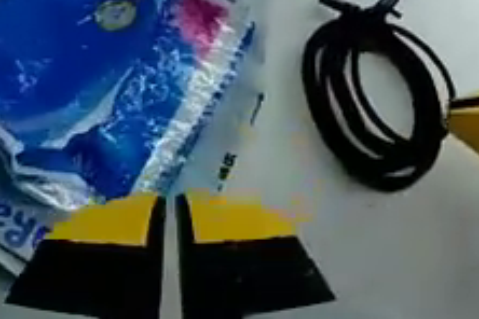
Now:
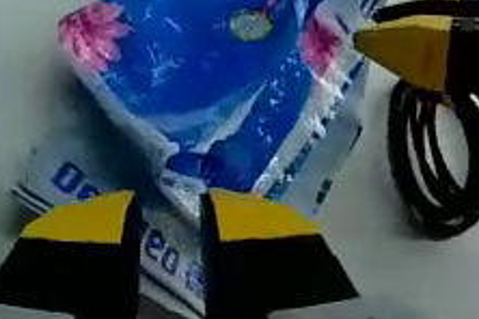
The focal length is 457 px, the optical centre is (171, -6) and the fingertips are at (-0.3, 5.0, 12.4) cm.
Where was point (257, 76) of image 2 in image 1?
[121, 62]
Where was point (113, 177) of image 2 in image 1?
out of view
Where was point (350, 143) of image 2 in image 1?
[251, 112]
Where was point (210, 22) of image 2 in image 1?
[75, 19]
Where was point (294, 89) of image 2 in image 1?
[173, 68]
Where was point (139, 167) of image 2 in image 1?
[1, 168]
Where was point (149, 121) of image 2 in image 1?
[9, 125]
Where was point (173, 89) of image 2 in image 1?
[39, 90]
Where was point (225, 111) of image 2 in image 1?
[88, 102]
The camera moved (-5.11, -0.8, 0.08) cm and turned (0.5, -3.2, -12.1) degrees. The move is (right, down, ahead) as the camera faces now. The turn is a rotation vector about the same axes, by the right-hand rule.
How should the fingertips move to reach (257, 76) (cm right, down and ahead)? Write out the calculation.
In image 1: (121, 62)
Lens distortion: small
Without the rotation = (121, 62) rotated by (-0.5, 3.2, 12.1) degrees = (133, 56)
Parallax in x = 133 − 257 = -124 px
Pixels from centre = 133 − 171 = -38 px
Depth = (focal length × move right − pixels from centre × move ahead) / parallax = (457 × (-5.11) − (-38) × 0.08) / (-124) = (-2335.27 − (-3.04)) / (-124) = -2332.23 / (-124) = 18.8 cm
Right of the camera ≈ 3.7 cm
Down from the camera ≈ 3.5 cm
From the fingertips = (right, down, depth) − fingertips = (3.7, 3.5, 18.8) − (-0.3, 5.0, 12.4) = (4.0, -1.5, 6.4) cm
Is that point where the fingertips would close? no
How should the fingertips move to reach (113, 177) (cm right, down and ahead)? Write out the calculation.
In image 1: out of view, so can't triangulate
Depth ≈ 15.1 cm
Right of the camera ≈ -2.1 cm
Down from the camera ≈ 6.5 cm
From the fingertips = (right, down, depth) − fingertips = (-2.1, 6.5, 15.1) − (-0.3, 5.0, 12.4) = (-1.8, 1.5, 2.7) cm
Is that point where the fingertips would close? no
